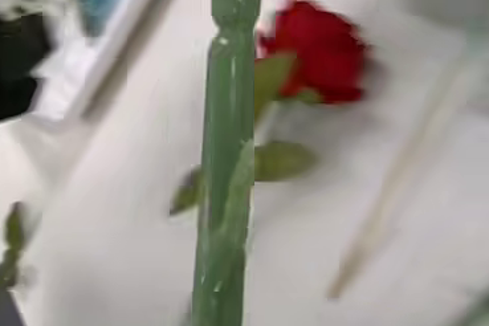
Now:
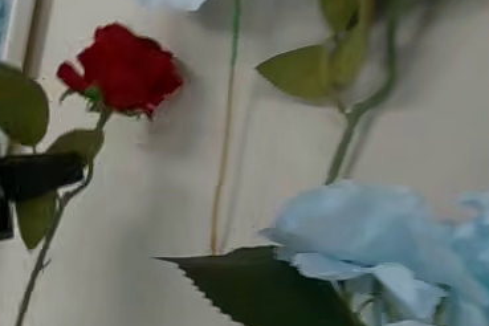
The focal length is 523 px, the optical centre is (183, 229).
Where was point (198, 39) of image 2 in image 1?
[402, 24]
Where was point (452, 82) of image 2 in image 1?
out of view
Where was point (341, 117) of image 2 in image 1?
out of view
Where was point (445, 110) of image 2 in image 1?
out of view
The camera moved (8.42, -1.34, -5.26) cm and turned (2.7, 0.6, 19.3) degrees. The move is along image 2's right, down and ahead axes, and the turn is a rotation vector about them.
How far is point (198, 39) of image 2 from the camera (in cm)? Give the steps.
Same point in image 1: (402, 24)
Lens distortion: small
With the camera's turn undone = (402, 24) rotated by (-2.7, -0.6, -19.3) degrees = (317, -6)
Parallax in x = 317 − 198 = 119 px
Pixels from centre = 317 − 183 = 134 px
Depth = (focal length × move right − pixels from centre × move ahead) ÷ parallax = (523 × 8.42 − 134 × (-5.26)) ÷ 119 = (4403.66 − (-704.84)) ÷ 119 = 5108.5 ÷ 119 = 42.9 cm
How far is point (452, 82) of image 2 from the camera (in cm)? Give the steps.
Same point in image 1: out of view, so can't triangulate
Depth ≈ 26.3 cm
